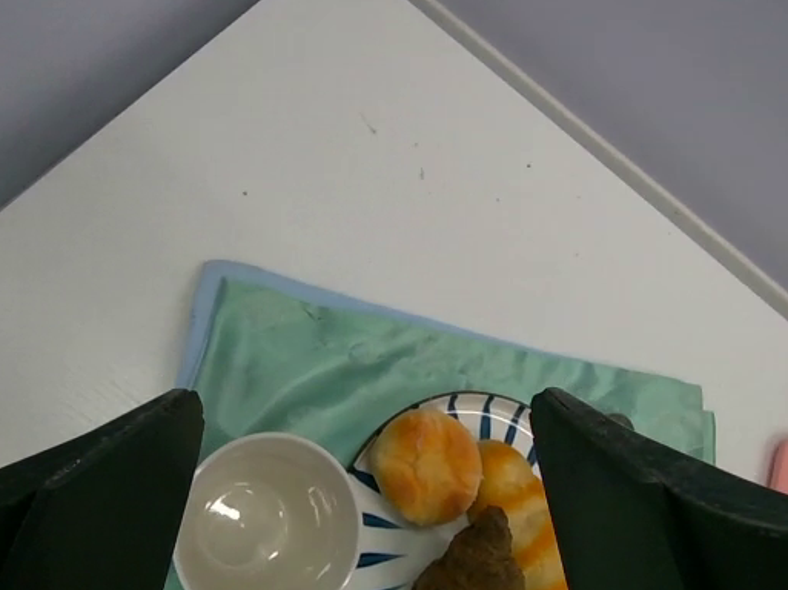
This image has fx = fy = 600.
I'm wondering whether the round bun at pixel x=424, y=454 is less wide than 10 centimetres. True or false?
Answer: true
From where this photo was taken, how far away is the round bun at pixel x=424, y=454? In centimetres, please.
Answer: It's roughly 34.3 centimetres from the lens.
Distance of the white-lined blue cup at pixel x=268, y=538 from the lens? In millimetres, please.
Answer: Approximately 315 millimetres.
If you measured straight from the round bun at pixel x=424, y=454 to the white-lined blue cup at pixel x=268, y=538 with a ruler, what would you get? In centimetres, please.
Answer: It comes to 9.7 centimetres.
